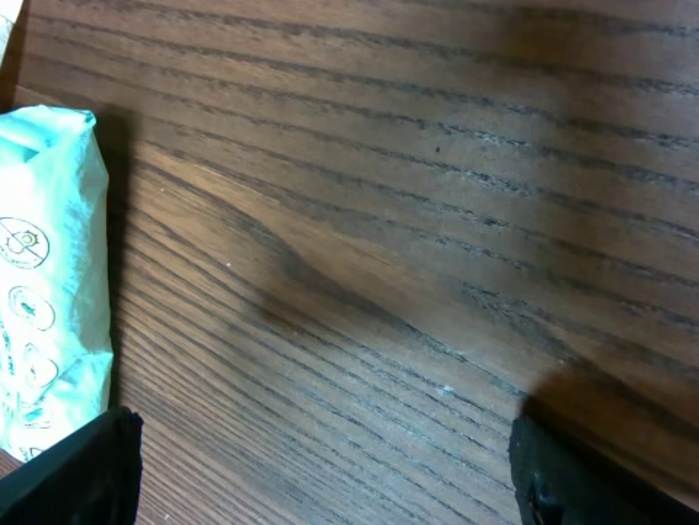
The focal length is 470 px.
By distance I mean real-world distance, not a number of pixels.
What's the spatial distance between the point at (472,302) and the point at (258,403)? -> 65 millimeters
Has the point at (690,70) got more than 100 millimeters of space between it and the camera? -> No
depth of the point at (258,403) -> 125 millimeters
Based on this photo, what's the distance between the point at (690,70) and the point at (351,67)? -> 56 millimeters
Report the depth value at the point at (351,67). -> 92 millimeters
How far is the point at (342,320) from me, looking through this camera? -> 108 millimeters
Let me know the depth of the point at (555,480). -> 79 millimeters
Can you tell if the point at (130,168) is closer to the camera than the point at (472,302)? -> No
